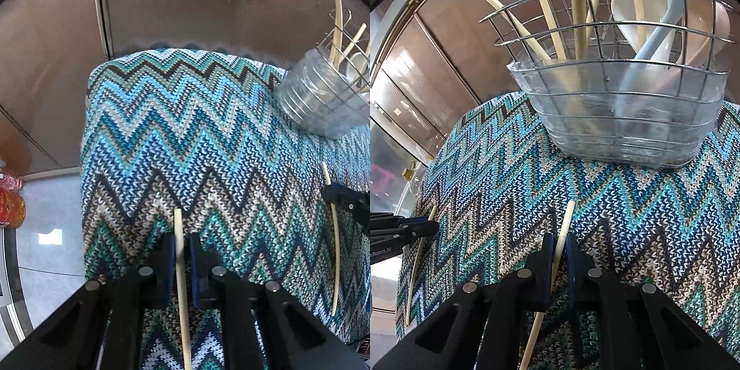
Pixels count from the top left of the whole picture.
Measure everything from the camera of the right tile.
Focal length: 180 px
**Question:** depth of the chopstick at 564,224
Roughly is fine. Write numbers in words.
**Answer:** Fourteen centimetres.

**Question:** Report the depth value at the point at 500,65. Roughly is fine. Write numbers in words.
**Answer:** Twenty centimetres.

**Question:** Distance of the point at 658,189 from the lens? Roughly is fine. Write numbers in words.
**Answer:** Fourteen centimetres.

